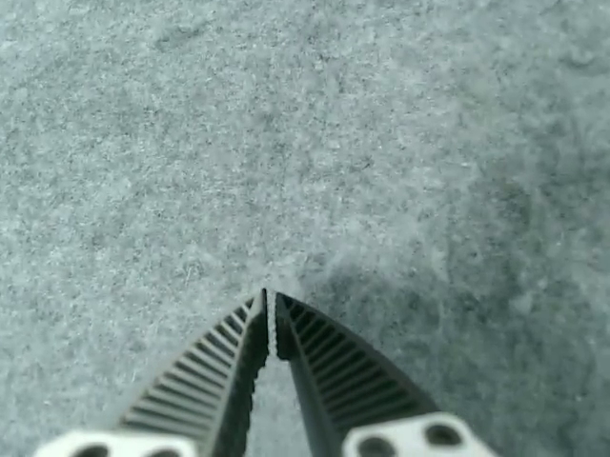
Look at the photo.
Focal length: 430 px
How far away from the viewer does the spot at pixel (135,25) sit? It's roughly 8.2in from the lens.
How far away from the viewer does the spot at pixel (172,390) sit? It's roughly 3.5in from the lens.
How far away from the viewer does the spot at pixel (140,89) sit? It's roughly 7.8in from the lens.
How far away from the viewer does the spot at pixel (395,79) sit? It's roughly 6.9in from the lens.
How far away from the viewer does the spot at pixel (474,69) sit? It's roughly 6.8in from the lens.
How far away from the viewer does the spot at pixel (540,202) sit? It's roughly 6.1in from the lens.
